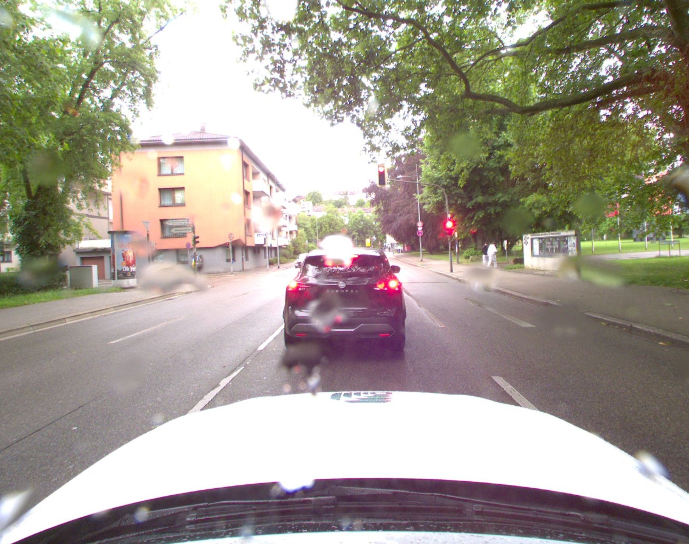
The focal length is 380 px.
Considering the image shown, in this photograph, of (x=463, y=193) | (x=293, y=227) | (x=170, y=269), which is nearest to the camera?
(x=463, y=193)

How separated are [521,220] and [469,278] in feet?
53.5

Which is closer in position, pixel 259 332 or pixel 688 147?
pixel 259 332

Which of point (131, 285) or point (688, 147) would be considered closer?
point (688, 147)

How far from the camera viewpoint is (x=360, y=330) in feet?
17.0

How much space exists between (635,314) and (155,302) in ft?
48.4

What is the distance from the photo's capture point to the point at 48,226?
58.8 ft

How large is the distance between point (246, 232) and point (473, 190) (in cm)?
2175

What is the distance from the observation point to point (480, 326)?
24.5 feet

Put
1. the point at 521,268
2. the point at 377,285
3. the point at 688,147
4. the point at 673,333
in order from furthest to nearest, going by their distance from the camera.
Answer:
the point at 521,268 → the point at 688,147 → the point at 673,333 → the point at 377,285

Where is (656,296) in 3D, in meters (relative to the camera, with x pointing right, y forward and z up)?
(7.49, 8.91, -0.58)

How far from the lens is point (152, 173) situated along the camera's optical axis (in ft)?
111

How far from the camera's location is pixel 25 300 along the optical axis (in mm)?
13871

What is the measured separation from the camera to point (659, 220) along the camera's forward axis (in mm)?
19632

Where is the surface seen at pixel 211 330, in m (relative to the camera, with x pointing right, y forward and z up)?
(-2.74, 7.99, -1.17)

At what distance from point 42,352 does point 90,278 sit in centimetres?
1419

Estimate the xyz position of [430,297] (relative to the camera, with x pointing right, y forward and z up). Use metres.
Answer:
(2.74, 12.03, -0.79)

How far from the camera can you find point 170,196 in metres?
34.5

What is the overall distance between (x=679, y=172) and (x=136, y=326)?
13.5 meters

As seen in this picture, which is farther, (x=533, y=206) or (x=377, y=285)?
(x=533, y=206)

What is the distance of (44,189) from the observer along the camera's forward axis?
1701cm

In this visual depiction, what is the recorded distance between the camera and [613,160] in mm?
18148

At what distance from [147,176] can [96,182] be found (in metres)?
19.3
